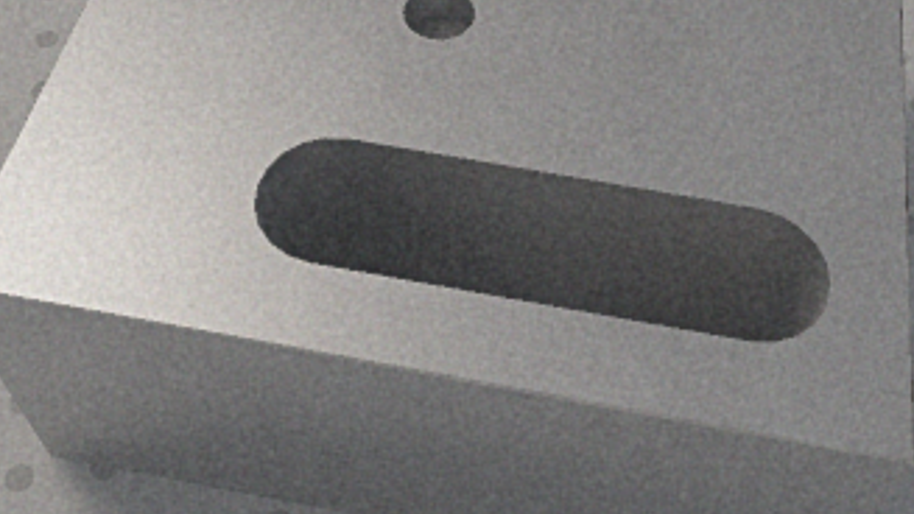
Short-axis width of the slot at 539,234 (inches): 1.0
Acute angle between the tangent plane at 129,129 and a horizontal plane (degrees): 0
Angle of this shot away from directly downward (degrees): 31
